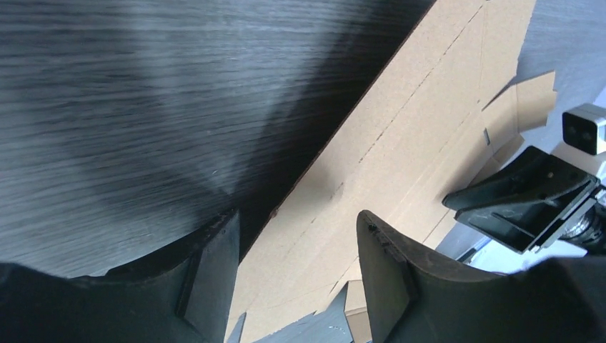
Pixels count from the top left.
Q: What is the Euclidean distance from the gripper fingertips to the cardboard located at column 406, row 151?
A: about 0.104 meters
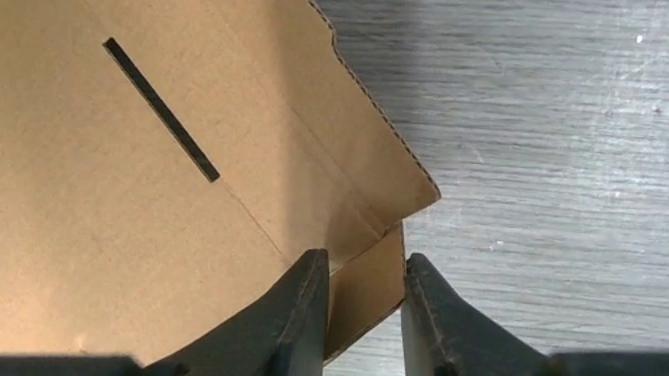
Q: What is the Euclidean distance from the gripper fingertips to the cardboard located at column 32, row 228?
A: about 0.117 meters
